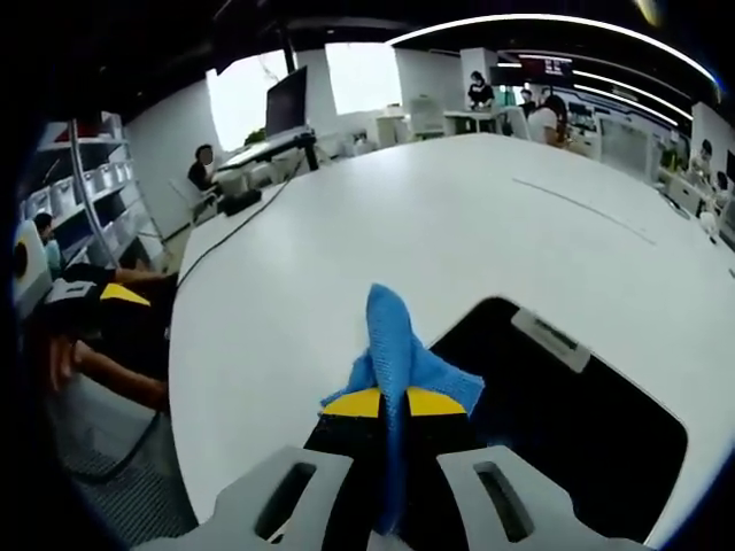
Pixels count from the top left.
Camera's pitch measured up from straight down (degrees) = 52
